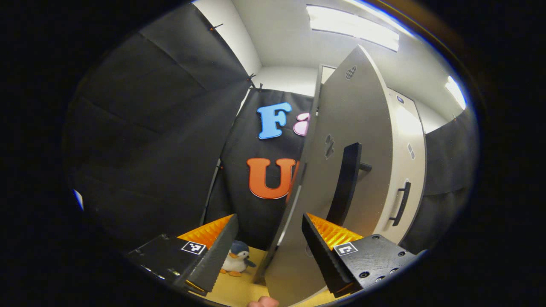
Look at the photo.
> What is the distance between the camera and the spot at (198, 163), in millimeters?
around 670 millimetres
> What's the range from the camera to the spot at (199, 98), in millimeters?
around 591 millimetres
> 1000 millimetres — is the spot at (235, 159) closer than that to the camera? Write 1 for yes and 0 for no.
1
> Give the 3D distance separating the spot at (267, 107) and the spot at (166, 143). Give it in millimeters.
around 643 millimetres
